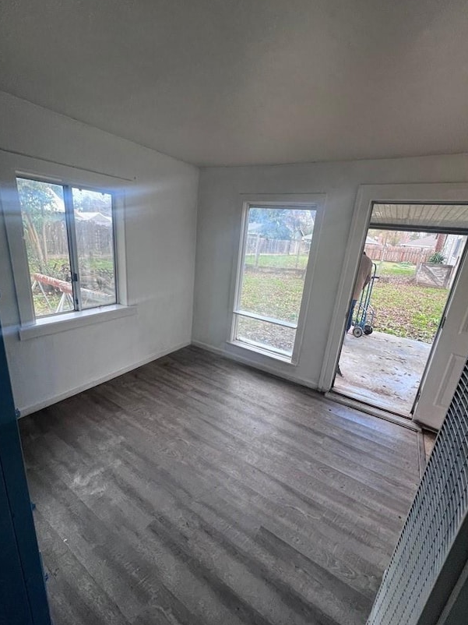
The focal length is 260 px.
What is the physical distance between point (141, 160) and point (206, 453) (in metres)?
2.84

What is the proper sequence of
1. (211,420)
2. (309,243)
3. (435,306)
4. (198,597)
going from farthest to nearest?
(435,306) → (309,243) → (211,420) → (198,597)

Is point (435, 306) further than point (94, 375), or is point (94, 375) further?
point (435, 306)

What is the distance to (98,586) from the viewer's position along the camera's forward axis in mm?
1235

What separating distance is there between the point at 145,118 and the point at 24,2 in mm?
1004

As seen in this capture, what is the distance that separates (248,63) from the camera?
1.21m

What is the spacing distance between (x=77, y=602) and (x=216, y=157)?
3.45 m

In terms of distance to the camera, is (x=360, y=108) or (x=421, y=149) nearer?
(x=360, y=108)

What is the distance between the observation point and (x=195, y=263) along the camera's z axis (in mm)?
3714

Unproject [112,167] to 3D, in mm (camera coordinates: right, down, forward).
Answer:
(-1146, -1364, 2445)

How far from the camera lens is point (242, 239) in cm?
326

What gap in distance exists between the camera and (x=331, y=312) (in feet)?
9.21

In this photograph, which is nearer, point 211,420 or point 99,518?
point 99,518

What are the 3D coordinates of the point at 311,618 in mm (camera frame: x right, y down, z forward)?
(355, 1404, 1190)

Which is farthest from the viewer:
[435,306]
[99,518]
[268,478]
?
[435,306]

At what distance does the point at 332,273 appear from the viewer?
108 inches

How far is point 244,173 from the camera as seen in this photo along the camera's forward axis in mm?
3056

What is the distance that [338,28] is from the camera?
3.21 ft

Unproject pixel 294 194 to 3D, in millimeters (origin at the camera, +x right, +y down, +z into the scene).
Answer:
(652, -1264, 2782)

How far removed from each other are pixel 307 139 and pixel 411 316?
186 inches

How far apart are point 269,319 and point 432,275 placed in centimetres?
445

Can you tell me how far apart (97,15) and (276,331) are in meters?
2.92

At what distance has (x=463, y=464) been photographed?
592 millimetres
